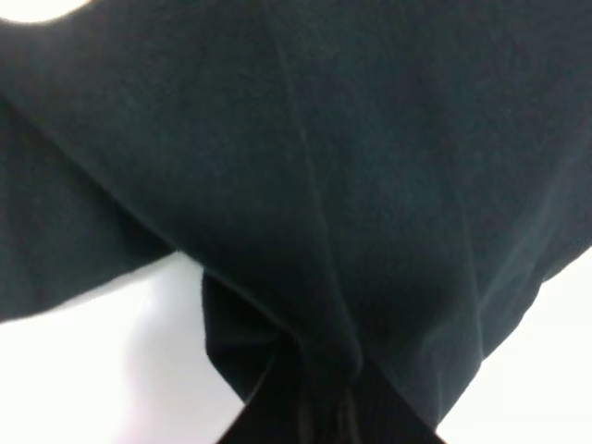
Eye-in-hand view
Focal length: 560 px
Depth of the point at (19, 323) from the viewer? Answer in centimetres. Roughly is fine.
14

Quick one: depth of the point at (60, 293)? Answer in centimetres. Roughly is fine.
13

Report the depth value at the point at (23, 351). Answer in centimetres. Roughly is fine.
15

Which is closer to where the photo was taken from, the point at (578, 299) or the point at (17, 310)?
point at (17, 310)

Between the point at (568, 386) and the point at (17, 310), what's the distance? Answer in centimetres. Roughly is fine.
22

